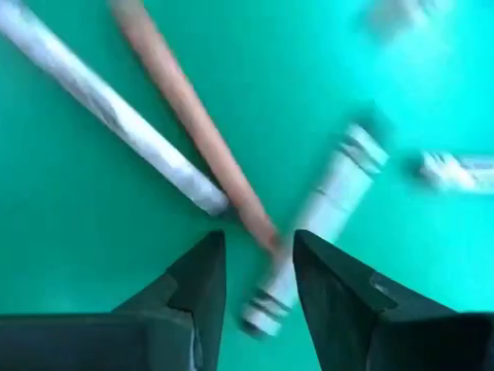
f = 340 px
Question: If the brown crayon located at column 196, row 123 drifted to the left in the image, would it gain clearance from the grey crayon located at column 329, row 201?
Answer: yes

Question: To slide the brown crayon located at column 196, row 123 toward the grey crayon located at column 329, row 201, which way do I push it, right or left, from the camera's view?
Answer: right

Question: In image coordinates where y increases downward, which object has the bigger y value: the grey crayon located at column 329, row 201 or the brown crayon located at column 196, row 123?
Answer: the grey crayon

